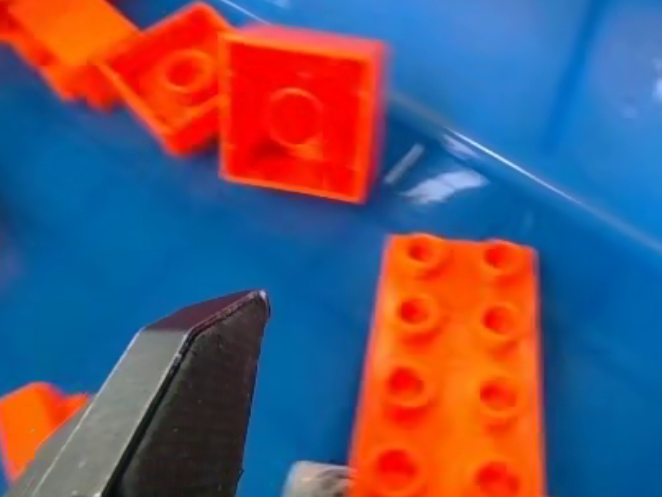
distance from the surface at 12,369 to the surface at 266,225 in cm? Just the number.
6.5
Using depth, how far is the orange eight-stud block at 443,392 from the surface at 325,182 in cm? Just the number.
6.1
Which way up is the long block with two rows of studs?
Studs facing up
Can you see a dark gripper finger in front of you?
Yes, at the lower left.
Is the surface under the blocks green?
No, the surface under the blocks is blue.
